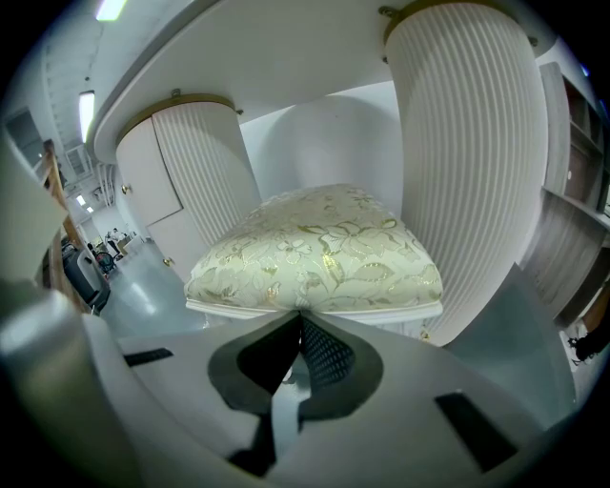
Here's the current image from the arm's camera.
Prompt: Please report how much more distance separates the camera from the surface at 182,273 than from the surface at 273,299. Use a full sentence.
Response: The camera's distance to the surface at 182,273 is greater than its distance to the surface at 273,299 by 0.223 m.

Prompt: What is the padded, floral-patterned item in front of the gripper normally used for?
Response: Sitting on

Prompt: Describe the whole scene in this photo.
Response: A wide fisheye view from a gripper looks at a cream padded seat with a gold floral pattern, tucked beneath a white desk or table. Rounded, ribbed white cabinets with gold trim stand on either side. In the background on the left is a bright indoor room with ceiling lights and a shiny floor.

Prompt: is the cushion at 319,249 nearer to camera compared to the surface at 416,170
Reply YES or NO.
Response: YES

Prompt: Please report how much more distance separates the camera from the surface at 224,162 than from the surface at 300,262. Use a full sentence.
Response: Measured from the camera, the surface at 224,162 sits behind the surface at 300,262 by 0.167 m.

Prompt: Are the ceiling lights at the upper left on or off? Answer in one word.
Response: On

Prompt: Tell me the distance from the viewpoint to the surface at 408,303. Use a full sentence.
Response: The surface at 408,303 lies at roughly 0.099 m from the camera.

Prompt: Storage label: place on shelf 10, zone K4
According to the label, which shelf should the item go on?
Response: Shelf 10

